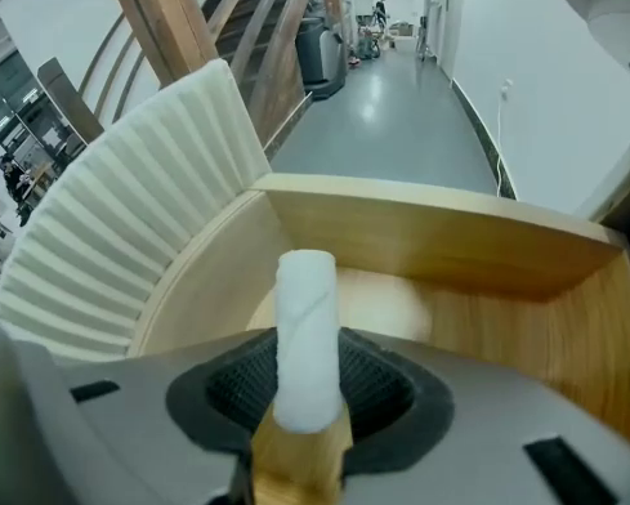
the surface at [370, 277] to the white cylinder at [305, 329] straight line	0.105 m
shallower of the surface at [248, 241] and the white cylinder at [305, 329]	the white cylinder at [305, 329]
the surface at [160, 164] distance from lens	0.071 m
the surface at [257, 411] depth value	0.075 m
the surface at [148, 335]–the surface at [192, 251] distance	0.055 m
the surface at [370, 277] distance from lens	0.180 m
